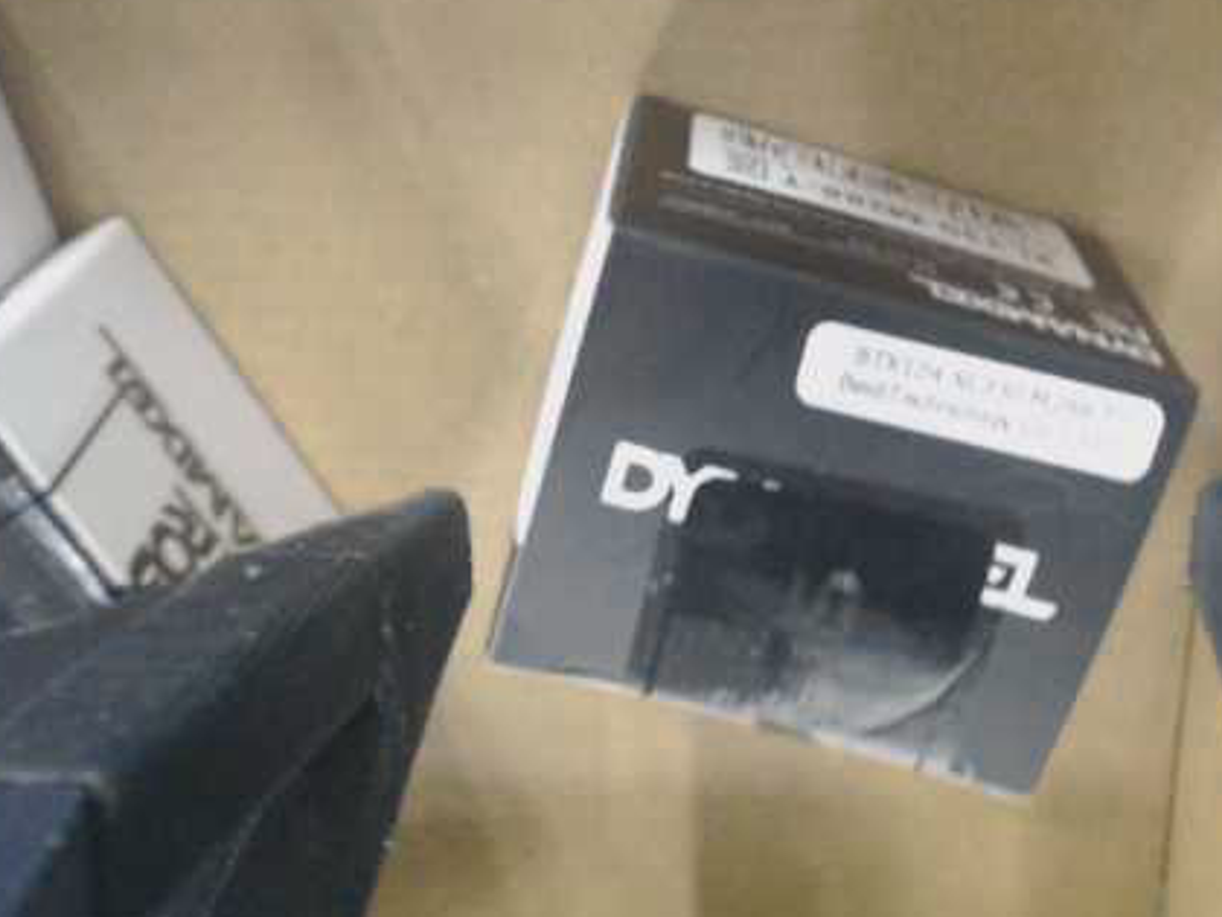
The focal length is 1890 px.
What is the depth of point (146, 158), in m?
0.219
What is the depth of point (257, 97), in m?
0.216
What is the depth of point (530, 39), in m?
0.214
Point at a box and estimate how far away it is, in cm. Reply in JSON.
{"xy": [845, 481], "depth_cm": 18.1}
